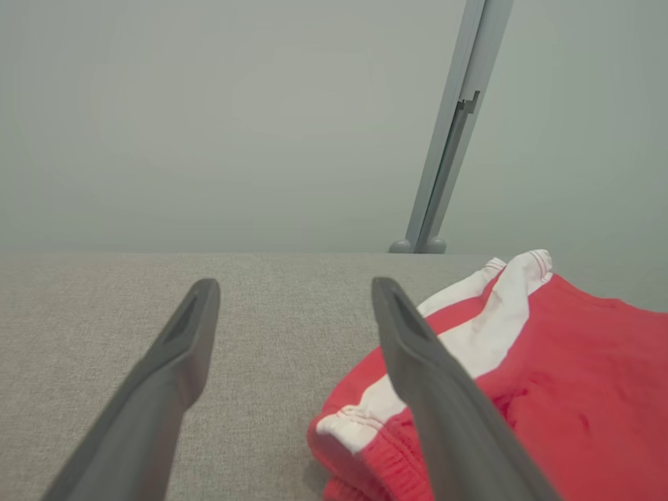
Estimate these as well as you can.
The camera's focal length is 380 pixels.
Relative to the camera, point column 59, row 339 sits at a depth of 23.1 cm.
Relative to the camera, point column 300, row 120 sits at a depth of 57.8 cm.
Comparing point column 10, row 51 with point column 383, row 454, the object at greater depth is point column 10, row 51.
The camera sees point column 445, row 482 at a depth of 6.5 cm.
Relative to the camera, point column 177, row 395 sits at a depth of 7.1 cm.
